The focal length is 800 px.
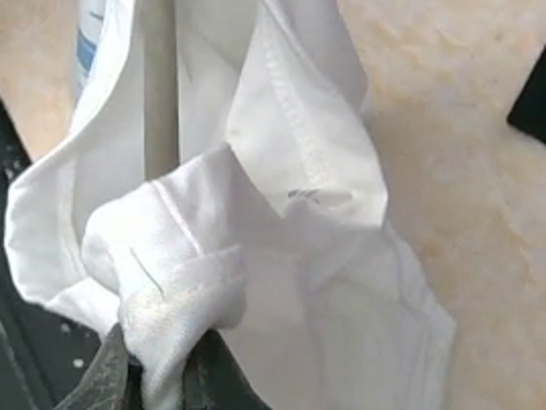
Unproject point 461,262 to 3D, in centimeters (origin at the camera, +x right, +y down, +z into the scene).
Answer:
(12.2, 3.8, 53.3)

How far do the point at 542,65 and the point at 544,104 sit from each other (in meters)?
0.03

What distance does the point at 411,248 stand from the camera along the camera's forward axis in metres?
0.53

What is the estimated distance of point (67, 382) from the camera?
20.32 inches

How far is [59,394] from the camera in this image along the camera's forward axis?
514 mm

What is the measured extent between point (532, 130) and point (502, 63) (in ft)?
0.19

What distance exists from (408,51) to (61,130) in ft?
0.86

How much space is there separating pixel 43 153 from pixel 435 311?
30.0cm

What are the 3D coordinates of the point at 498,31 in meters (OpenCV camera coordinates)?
(0.161, -0.125, 0.593)

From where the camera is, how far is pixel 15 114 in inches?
23.39

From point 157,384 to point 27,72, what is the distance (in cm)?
54.4

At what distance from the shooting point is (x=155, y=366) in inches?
4.45

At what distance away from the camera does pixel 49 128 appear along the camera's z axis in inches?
23.15

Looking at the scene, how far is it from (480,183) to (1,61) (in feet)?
1.22

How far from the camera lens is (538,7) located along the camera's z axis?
598 millimetres

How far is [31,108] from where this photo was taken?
1.953 ft

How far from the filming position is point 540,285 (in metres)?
0.53

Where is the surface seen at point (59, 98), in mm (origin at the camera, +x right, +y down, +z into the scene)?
(-163, -81, 597)
